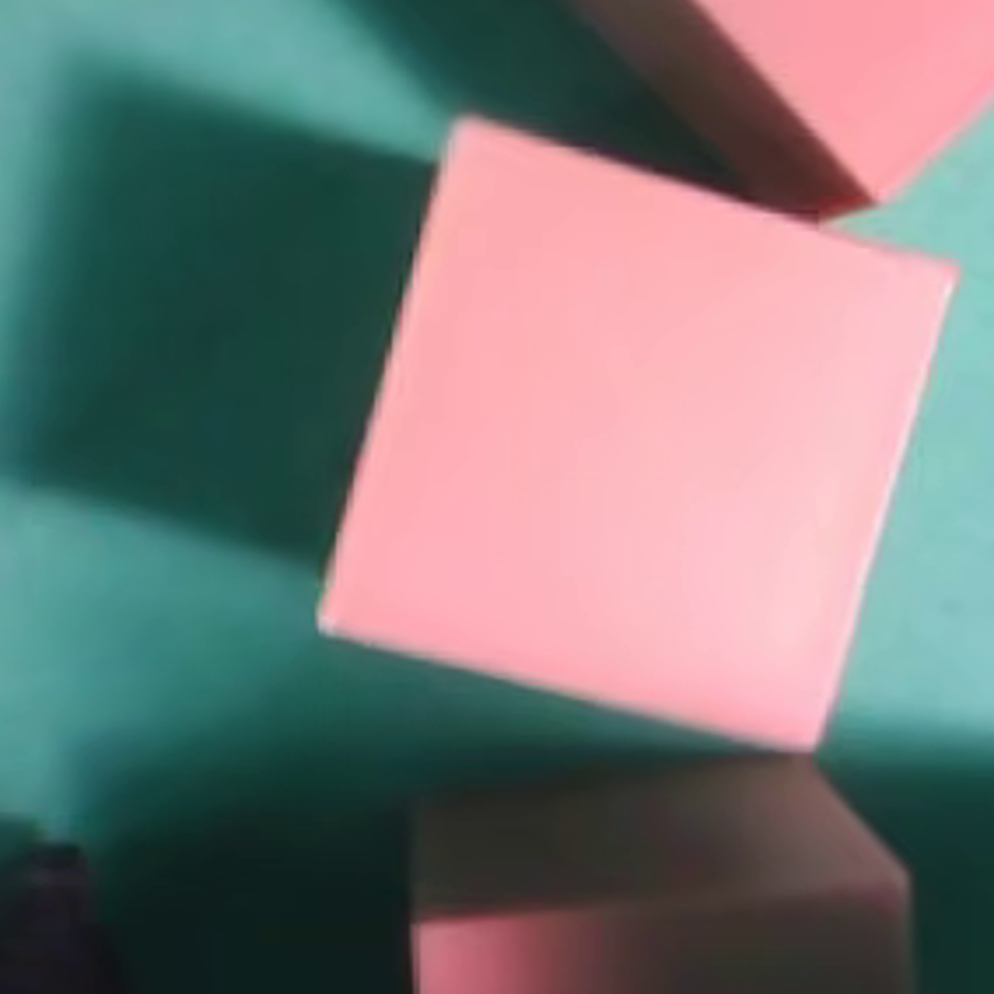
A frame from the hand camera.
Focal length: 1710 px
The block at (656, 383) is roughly 2.9 cm across.
